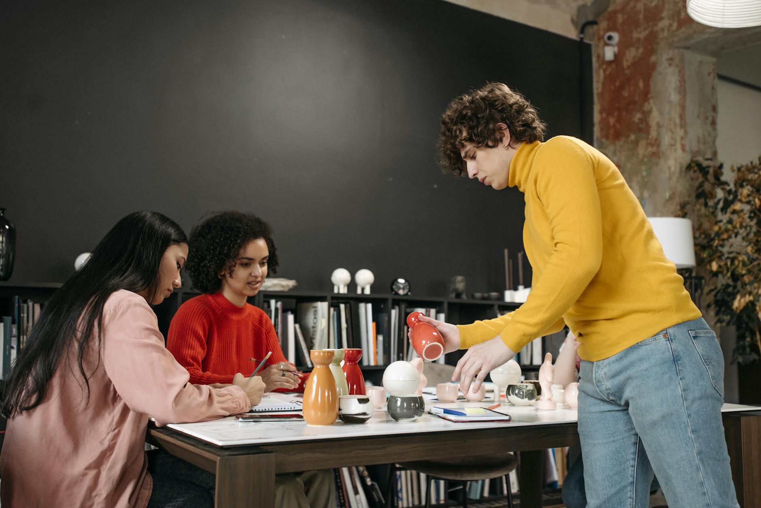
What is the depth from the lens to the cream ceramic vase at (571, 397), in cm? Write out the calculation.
Edge pixels: (573, 382), (572, 409)
Real size across the view ~ 8.3 cm
Size in pixels = sqrt((573 - 572)**2 + (409 - 382)**2) = 27 px
Focal length ~ 700 px
Distance = focal length * real size / size in pixels = 700 * 8.3 / 27 = 215.2 cm
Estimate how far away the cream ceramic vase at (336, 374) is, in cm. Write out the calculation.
Edge pixels: (335, 349), (339, 396)
Real size across the view ~ 12.7 cm
Size in pixels = sqrt((339 - 335)**2 + (396 - 349)**2) = 47 px
Distance = focal length * real size / size in pixels = 700 * 12.7 / 47 = 189.1 cm
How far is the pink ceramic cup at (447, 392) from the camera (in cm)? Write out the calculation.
Edge pixels: (436, 392), (458, 392)
Real size across the view ~ 7.4 cm
Size in pixels = 458 - 436 = 22 px
Distance = focal length * real size / size in pixels = 700 * 7.4 / 22 = 235.5 cm
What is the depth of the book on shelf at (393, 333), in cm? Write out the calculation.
Edge pixels: (394, 306), (394, 361)
Real size across the view ~ 31.6 cm
Size in pixels = 361 - 306 = 55 px
Distance = focal length * real size / size in pixels = 700 * 31.6 / 55 = 402.2 cm
